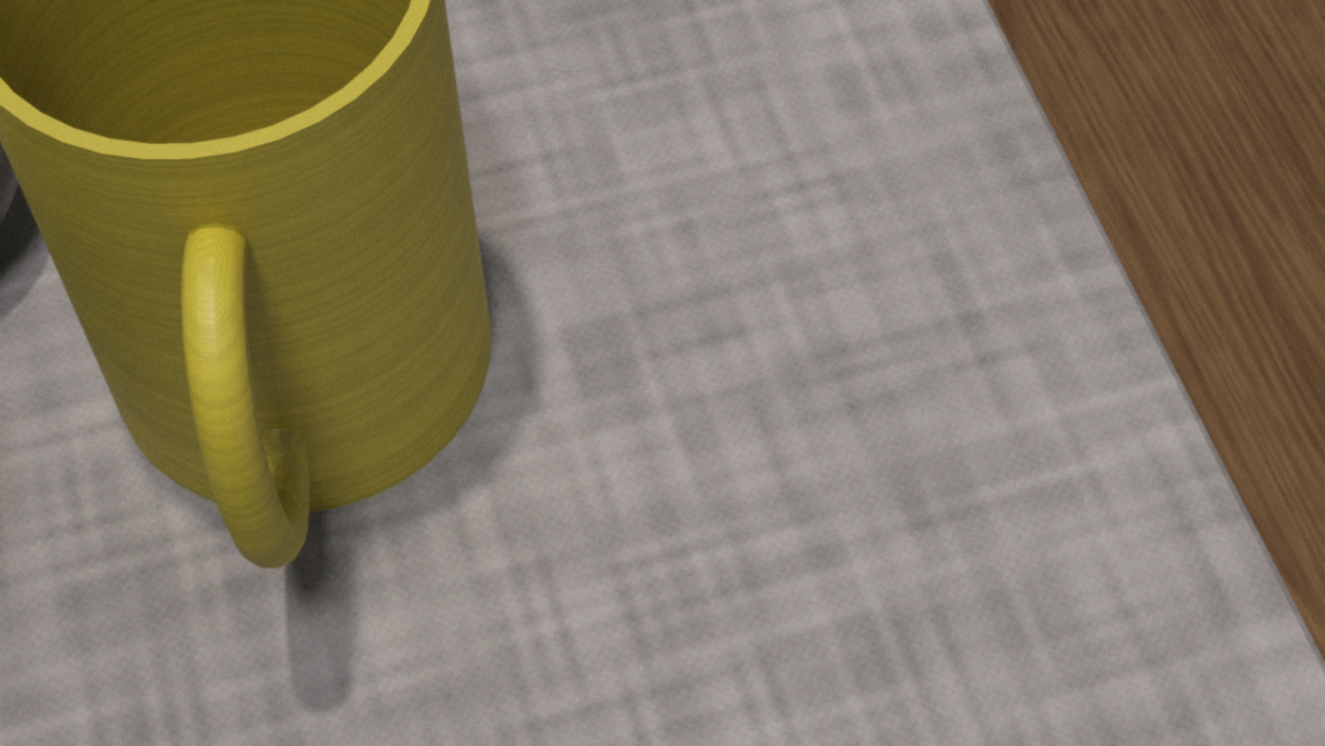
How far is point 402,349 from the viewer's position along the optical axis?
0.39 meters

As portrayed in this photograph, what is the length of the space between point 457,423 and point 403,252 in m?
0.07

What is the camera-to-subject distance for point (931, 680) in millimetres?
400

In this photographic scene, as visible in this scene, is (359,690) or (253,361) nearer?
(253,361)

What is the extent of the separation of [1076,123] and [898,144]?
37.02 inches

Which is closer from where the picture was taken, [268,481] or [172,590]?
[268,481]

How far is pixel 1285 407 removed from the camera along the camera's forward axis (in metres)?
1.26

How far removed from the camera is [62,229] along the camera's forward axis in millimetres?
354

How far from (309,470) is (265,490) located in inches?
2.49

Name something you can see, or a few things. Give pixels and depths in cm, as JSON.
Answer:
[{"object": "mug", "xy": [267, 213], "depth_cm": 33.9}]

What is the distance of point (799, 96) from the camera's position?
1.564 feet

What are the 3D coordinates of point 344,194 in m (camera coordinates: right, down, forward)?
(-0.052, -0.029, 0.345)

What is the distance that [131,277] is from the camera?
35.5 centimetres

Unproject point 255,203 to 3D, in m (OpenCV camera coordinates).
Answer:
(-0.065, -0.027, 0.336)

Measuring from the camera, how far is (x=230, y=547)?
41.7cm

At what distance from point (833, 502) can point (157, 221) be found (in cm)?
15.1

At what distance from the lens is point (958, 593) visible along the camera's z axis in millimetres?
410

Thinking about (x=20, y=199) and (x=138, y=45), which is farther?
(x=20, y=199)
